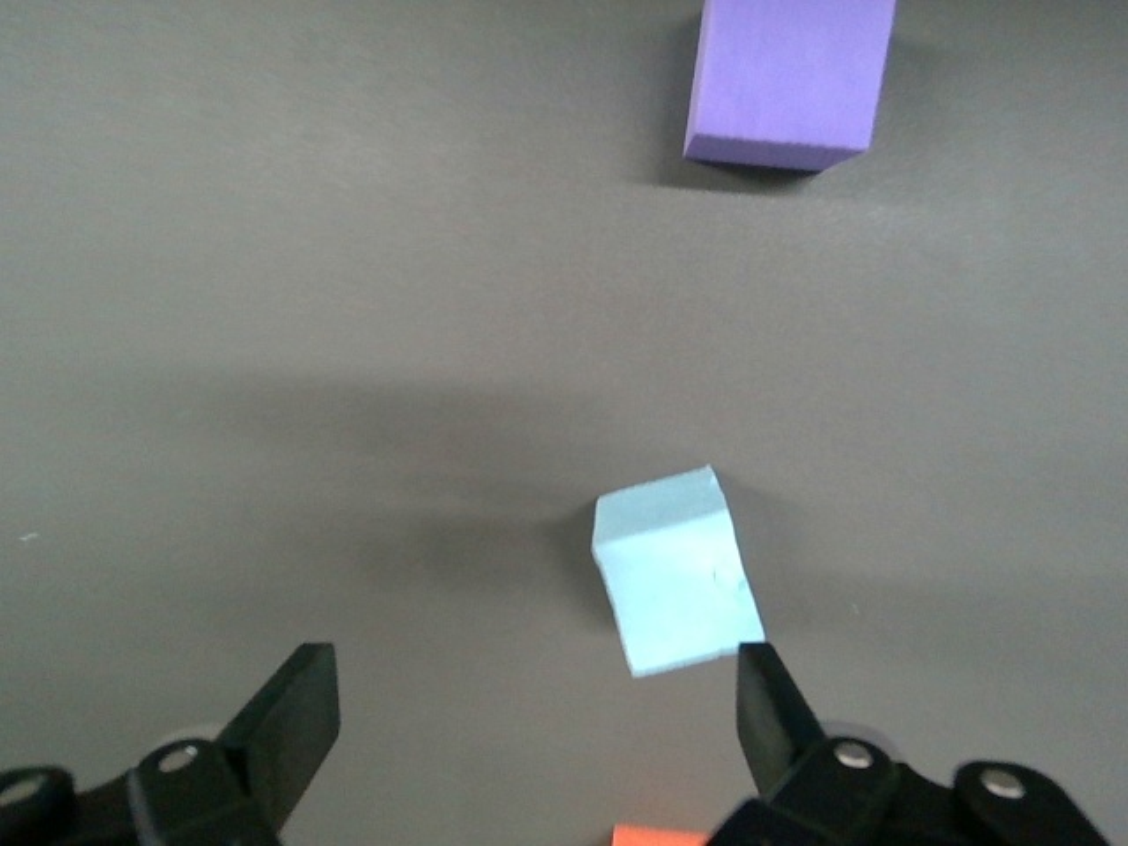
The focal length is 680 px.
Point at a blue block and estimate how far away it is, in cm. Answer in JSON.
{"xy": [677, 570], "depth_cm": 26.7}
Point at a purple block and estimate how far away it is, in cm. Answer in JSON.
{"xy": [788, 80], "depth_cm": 23.6}
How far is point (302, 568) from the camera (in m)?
0.363
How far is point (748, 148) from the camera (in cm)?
26.0
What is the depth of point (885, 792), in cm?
9.7
